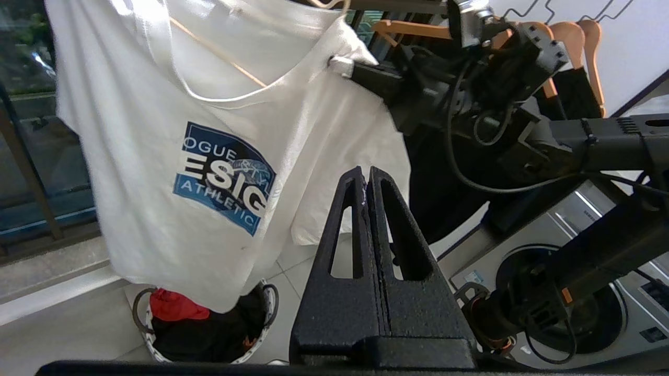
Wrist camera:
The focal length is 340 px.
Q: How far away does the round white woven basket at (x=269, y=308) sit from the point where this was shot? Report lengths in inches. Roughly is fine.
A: Around 43 inches.
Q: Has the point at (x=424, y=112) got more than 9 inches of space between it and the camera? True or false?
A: True.
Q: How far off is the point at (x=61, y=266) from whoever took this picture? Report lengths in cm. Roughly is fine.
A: Around 108 centimeters.
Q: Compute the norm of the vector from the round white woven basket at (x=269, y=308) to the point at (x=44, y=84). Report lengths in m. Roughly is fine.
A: Around 0.82 meters.
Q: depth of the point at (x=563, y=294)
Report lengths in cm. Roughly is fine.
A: Around 55 centimeters.
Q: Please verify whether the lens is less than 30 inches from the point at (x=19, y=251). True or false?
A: False.
